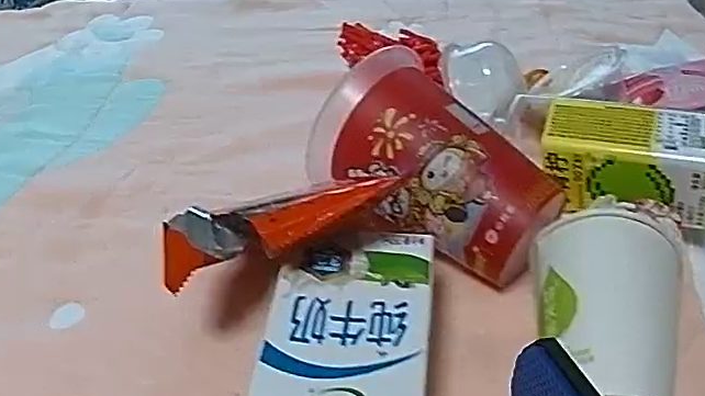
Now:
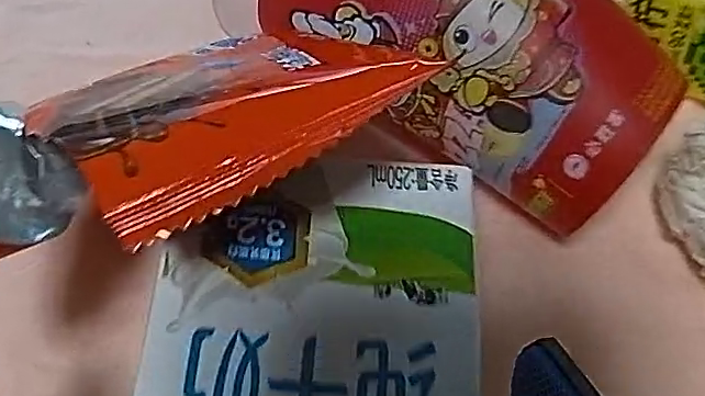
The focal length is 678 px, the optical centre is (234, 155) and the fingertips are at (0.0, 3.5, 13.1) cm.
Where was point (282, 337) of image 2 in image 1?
[337, 300]
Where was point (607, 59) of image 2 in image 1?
[506, 180]
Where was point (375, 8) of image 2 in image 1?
[388, 164]
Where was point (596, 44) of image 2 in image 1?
[500, 173]
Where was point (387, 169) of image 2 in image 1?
[390, 236]
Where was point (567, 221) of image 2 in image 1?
[493, 270]
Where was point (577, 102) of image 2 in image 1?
[489, 202]
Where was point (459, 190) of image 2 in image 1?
[425, 245]
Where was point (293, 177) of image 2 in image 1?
[343, 234]
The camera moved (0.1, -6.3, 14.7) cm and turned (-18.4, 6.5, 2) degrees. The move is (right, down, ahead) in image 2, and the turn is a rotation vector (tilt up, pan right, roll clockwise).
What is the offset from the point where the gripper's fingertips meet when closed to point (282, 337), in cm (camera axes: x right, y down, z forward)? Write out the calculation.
Same point in image 1: (337, 300)
Lens distortion: small
With the camera's turn undone = (337, 300) rotated by (18.4, -6.5, -2) degrees = (259, 77)
Shift in y = 77 - 337 = -260 px
Pixels from centre = 77 - 155 = -78 px
Depth = (focal length * move down - pixels from centre * move ahead) / shift = (678 * (-6.3) - (-78) * 14.7) / (-260) = (-4271.4 - (-1146.6)) / (-260) = -3124.8 / (-260) = 12.0 cm
Right of the camera = (x - centre x) * depth / focal length = (282 - 234) * 12.0 / 678 = 0.8 cm
Down from the camera = (y - centre y) * depth / focal length = (337 - 155) * 12.0 / 678 = 3.2 cm
Offset = (right, down, depth) - fingertips = (0.8, 3.2, 12.0) - (0.0, 3.5, 13.1) = (0.8, -0.3, -1.1) cm
Would closing now pinch that exact spot? yes
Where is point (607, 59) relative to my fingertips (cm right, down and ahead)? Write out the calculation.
Same point in image 1: (506, 180)
Lens distortion: too large to triangulate
Depth by eye: about 13.8 cm
Right of the camera: about 8.6 cm
Down from the camera: about -2.2 cm
Offset = (right, down, depth) - fingertips = (8.6, -2.2, 13.8) - (0.0, 3.5, 13.1) = (8.6, -5.7, 0.7) cm
Would closing now pinch that exact spot? no
